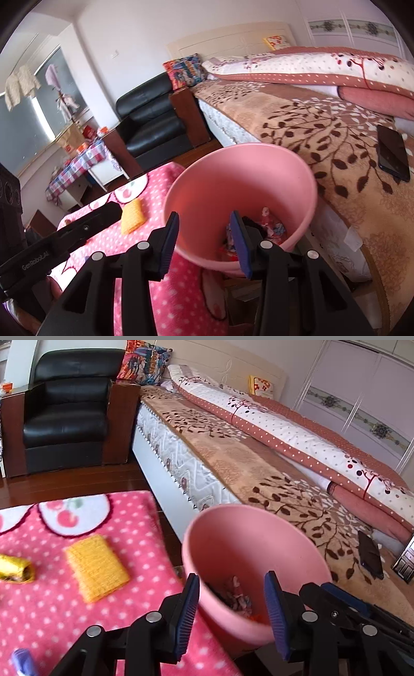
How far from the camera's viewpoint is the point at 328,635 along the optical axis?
2.17 inches

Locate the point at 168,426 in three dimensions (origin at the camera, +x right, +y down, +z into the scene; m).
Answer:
(-0.162, -0.329, 0.788)

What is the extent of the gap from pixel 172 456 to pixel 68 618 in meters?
0.70

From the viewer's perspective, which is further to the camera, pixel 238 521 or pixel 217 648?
pixel 238 521

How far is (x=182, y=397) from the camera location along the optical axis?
1.19 meters

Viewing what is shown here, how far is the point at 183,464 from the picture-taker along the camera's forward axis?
2.361 ft

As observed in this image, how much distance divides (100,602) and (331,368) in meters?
3.30

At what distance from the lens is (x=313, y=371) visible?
2.25m

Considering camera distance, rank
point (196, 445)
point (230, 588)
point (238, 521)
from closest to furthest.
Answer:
point (238, 521) < point (230, 588) < point (196, 445)

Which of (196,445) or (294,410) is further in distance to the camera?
(294,410)

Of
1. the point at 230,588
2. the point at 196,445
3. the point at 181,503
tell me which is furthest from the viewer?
the point at 181,503

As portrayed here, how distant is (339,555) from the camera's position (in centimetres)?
34.0

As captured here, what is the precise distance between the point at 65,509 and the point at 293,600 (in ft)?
0.99

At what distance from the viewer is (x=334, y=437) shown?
1286 millimetres

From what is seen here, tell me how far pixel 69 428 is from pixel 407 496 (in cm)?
151.3

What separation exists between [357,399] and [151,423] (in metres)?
2.49

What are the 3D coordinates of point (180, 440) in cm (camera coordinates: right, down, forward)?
(-10.1, -24.6, 72.4)

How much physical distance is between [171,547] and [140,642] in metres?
0.86

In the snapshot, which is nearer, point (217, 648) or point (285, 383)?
point (217, 648)

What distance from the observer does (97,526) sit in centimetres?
25.7

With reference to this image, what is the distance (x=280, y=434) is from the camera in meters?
0.66

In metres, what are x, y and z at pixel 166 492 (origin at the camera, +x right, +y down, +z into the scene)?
(-0.175, -0.066, 0.886)

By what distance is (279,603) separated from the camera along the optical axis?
82 millimetres
